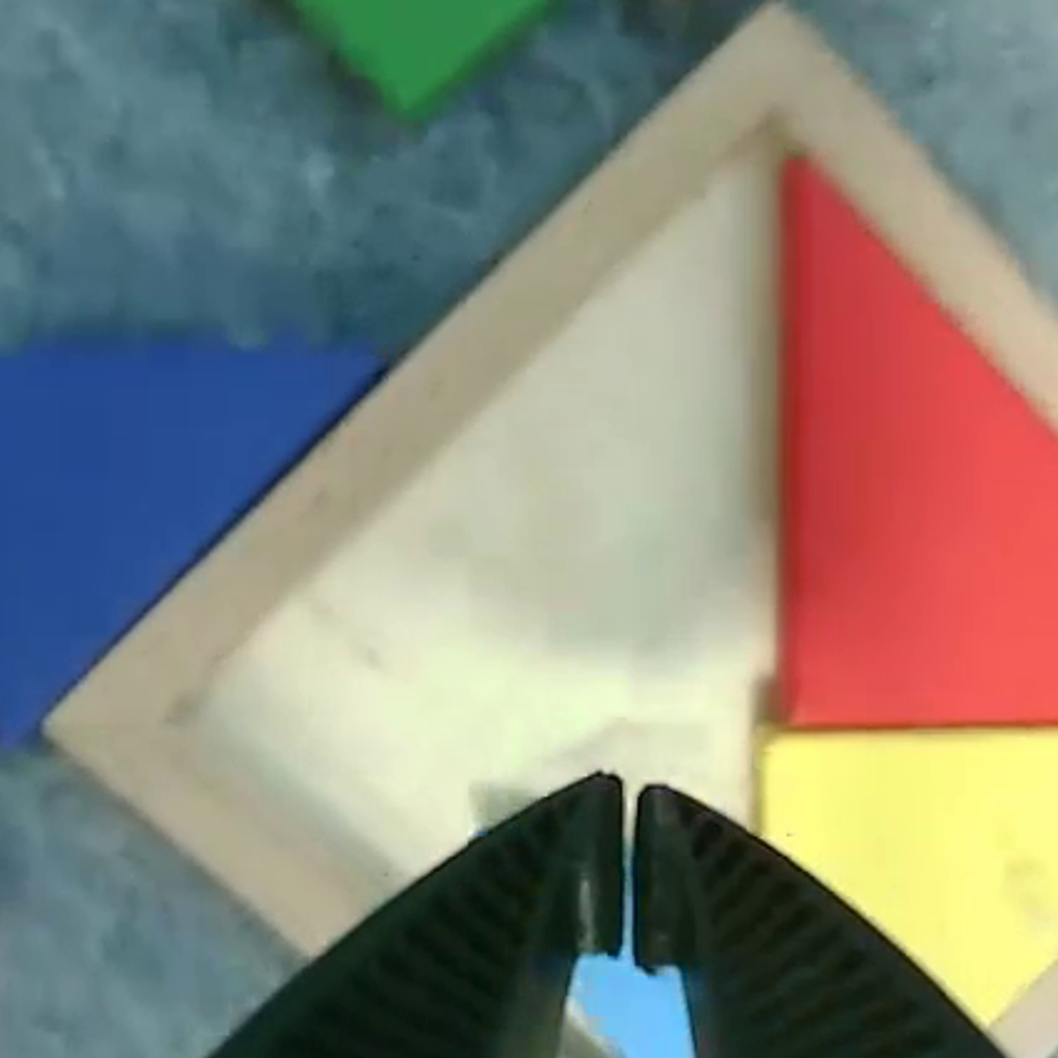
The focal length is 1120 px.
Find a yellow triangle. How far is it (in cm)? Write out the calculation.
Pixel: (1029, 835)
Edges: (1018, 727), (1022, 996)
Size in pixels = √((1022 − 1018)² + (996 − 727)²) = 269 px
True size ≈ 3.5 cm
Depth = focal length × true size / size in pixels = 1120 × 3.5 / 269 = 14.6 cm
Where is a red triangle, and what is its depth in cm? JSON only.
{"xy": [967, 524], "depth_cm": 13.7}
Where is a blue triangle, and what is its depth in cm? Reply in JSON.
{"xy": [120, 514], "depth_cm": 12.7}
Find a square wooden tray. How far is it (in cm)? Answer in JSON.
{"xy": [459, 374], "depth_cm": 13.0}
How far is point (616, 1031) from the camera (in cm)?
13.9
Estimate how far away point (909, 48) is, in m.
0.140
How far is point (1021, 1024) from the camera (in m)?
0.146
